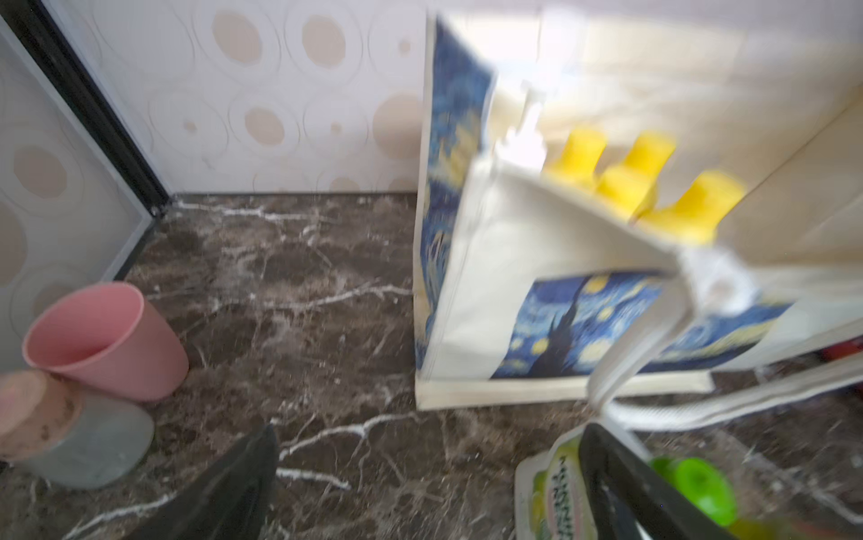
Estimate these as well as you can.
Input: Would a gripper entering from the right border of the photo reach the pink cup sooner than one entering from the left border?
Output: no
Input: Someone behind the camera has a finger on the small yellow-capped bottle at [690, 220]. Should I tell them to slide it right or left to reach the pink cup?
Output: left
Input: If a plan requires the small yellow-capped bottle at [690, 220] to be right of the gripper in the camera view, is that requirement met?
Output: yes
